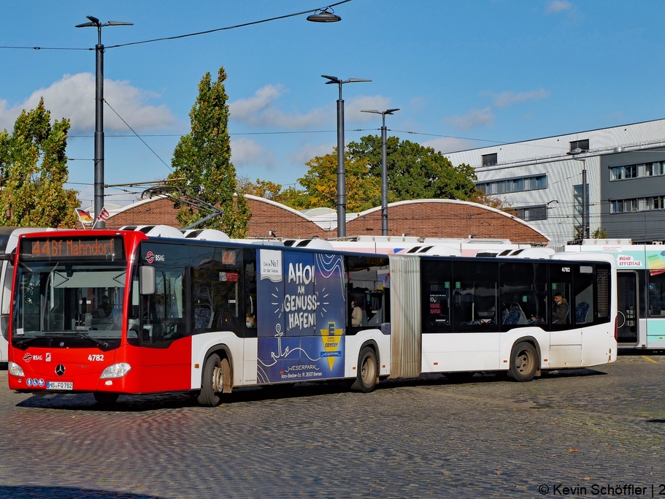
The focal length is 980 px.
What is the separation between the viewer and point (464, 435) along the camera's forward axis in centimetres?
1268

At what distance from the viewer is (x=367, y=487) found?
8.87 meters

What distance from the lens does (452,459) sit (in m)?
10.6

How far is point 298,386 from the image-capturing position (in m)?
21.2

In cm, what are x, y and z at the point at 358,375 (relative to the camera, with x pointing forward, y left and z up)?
(1904, -51, -243)

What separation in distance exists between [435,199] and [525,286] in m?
45.5

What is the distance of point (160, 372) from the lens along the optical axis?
14868mm

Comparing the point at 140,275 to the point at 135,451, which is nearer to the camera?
the point at 135,451

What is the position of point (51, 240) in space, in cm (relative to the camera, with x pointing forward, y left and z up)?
(1498, 429, 14)

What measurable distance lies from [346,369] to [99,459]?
29.0ft

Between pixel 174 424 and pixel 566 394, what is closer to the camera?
pixel 174 424

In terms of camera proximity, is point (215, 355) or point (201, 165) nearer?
point (215, 355)

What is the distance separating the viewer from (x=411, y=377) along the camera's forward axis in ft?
68.6

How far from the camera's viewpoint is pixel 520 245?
2997 cm

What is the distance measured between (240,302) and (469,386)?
20.6 feet

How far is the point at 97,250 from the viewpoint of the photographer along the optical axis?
14.7 meters

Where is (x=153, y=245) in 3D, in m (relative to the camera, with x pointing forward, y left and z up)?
(14.97, 2.73, 0.06)

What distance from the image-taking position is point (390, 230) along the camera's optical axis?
6713 cm

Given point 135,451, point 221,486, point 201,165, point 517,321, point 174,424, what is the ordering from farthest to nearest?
point 201,165 → point 517,321 → point 174,424 → point 135,451 → point 221,486

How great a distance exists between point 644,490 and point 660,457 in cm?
221

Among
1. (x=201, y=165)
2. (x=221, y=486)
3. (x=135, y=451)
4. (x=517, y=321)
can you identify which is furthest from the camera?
(x=201, y=165)

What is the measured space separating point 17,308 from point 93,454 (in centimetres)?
504

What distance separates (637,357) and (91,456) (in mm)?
22786
